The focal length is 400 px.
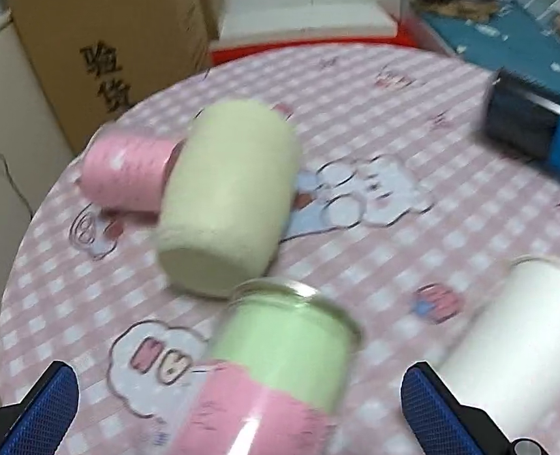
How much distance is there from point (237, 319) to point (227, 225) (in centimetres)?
5.7

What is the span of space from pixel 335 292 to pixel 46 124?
1.116m

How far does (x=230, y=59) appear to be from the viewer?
129.9cm

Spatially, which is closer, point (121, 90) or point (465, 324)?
point (465, 324)

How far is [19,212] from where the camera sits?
0.898 metres

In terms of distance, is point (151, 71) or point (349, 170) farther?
point (151, 71)

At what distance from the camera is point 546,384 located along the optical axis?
0.137m

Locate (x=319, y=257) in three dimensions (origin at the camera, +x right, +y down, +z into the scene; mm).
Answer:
(25, 19, 257)

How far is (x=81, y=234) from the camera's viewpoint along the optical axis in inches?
11.48

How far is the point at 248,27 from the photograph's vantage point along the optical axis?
4.475 ft

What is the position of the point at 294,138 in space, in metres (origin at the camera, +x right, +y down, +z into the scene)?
(0.009, -0.057, 0.254)

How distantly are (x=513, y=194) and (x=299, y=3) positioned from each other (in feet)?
4.974

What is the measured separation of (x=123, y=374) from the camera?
0.211 m

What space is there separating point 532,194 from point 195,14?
1.072 metres

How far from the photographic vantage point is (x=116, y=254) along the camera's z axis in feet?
0.900

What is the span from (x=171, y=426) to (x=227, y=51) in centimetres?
135.4

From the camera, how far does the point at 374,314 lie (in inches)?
8.89

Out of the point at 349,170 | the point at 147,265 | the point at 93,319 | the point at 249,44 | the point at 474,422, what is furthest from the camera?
the point at 249,44

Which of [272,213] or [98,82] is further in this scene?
[98,82]

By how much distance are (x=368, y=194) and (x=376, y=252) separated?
0.175ft

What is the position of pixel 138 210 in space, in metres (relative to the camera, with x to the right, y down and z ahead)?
(-0.103, -0.013, 0.282)

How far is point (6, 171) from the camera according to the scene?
838 millimetres

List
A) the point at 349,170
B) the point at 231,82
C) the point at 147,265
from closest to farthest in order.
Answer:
the point at 147,265
the point at 349,170
the point at 231,82
